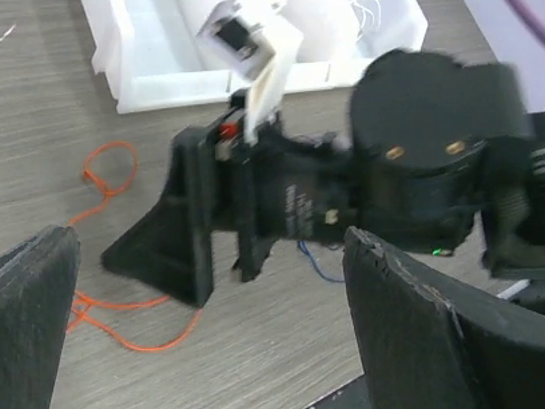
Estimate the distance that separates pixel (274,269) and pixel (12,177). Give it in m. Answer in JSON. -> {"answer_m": 0.229}
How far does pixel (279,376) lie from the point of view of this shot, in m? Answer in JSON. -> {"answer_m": 0.433}
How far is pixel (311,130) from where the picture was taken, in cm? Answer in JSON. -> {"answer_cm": 54.6}
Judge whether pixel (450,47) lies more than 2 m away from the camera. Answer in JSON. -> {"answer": false}
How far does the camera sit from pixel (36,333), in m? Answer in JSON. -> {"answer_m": 0.112}
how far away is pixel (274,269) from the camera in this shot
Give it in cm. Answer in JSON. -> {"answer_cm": 46.6}
